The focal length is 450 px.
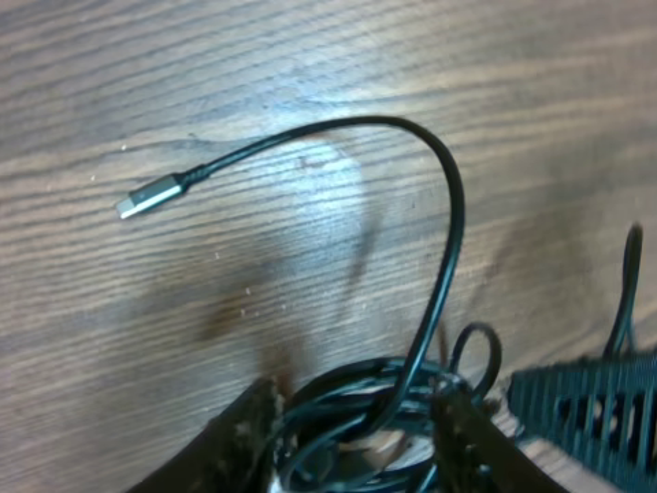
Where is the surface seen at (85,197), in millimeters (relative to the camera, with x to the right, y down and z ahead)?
(-110, -22, 211)

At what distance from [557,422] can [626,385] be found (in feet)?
0.078

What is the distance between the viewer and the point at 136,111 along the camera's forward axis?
0.697 ft

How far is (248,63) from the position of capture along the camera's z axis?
218 mm

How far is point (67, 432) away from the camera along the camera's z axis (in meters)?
0.216

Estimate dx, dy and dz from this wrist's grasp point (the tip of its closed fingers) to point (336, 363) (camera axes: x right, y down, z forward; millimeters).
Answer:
(-2, 27, 138)

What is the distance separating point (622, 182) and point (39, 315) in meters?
0.318

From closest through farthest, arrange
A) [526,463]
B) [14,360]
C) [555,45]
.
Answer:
[526,463], [14,360], [555,45]

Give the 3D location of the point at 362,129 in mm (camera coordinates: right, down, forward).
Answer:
(18, -60, 228)

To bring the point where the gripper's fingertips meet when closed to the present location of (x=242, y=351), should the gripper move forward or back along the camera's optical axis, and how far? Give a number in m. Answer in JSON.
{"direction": "forward", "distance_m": 0.130}

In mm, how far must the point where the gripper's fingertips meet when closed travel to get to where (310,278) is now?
135

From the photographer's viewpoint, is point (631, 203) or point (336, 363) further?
point (631, 203)

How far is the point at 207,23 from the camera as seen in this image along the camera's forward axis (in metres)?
0.215

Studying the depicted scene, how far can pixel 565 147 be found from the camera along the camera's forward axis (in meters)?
0.246

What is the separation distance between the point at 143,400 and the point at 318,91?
17.3cm

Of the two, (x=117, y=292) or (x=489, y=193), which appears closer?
(x=117, y=292)

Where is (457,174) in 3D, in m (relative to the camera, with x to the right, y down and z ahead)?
(0.070, -0.039, 0.235)

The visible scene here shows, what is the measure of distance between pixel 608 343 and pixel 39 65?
13.06 inches

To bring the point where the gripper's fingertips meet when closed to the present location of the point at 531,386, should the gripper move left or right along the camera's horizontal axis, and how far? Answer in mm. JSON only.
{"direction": "right", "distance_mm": 61}

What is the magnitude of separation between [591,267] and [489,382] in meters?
0.093

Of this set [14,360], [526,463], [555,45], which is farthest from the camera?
[555,45]

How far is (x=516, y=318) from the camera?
247mm

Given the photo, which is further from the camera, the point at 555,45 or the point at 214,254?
the point at 555,45

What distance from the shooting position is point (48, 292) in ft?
0.693

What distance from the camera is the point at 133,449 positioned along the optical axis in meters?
0.220

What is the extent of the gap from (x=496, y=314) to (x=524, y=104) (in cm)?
11.9

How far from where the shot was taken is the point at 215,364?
0.734 feet
